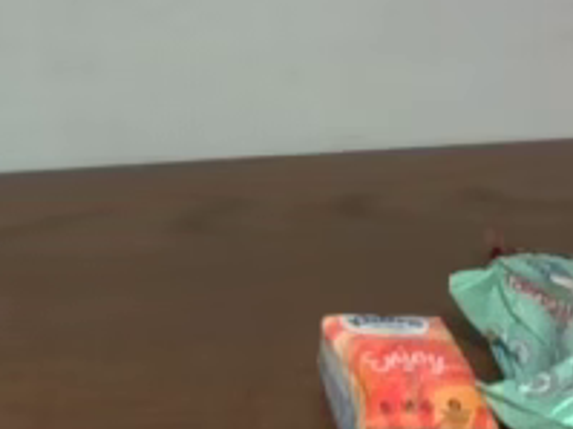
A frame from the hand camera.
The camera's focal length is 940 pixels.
Length of the straight line joining the point at (x=82, y=70) and the point at (x=372, y=341) (cm)? Reply in plain English.
Answer: I get 29.8 centimeters.
Distance of the point at (x=59, y=33) from the lens (cm)? Reply in plain English.
Answer: About 57.2 centimeters.
Give the depth of the point at (x=280, y=424) relative to the camera. Give it in cm. Reply in plain English.
Answer: Close to 38.2 centimeters.
